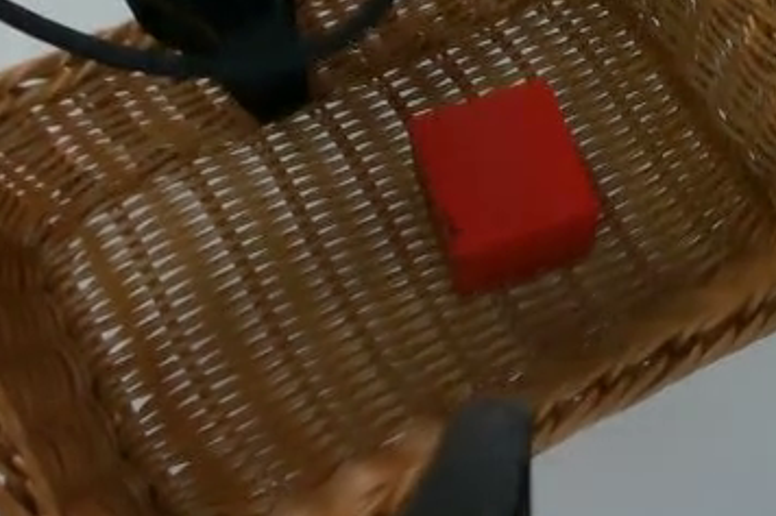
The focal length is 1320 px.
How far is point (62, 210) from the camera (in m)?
0.517
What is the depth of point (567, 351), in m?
0.518
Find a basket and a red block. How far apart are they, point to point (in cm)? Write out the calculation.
Basket: pixel (205, 340), depth ~ 50.6 cm
Red block: pixel (511, 192), depth ~ 49.3 cm
Difference across the image ~ 12.9 cm
Depth difference = 50.6 - 49.3 = 1.3 cm
Distance = sqrt(difference across the image**2 + depth difference**2) = sqrt(12.9**2 + 1.3**2) = 13.0 cm
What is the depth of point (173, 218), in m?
0.529
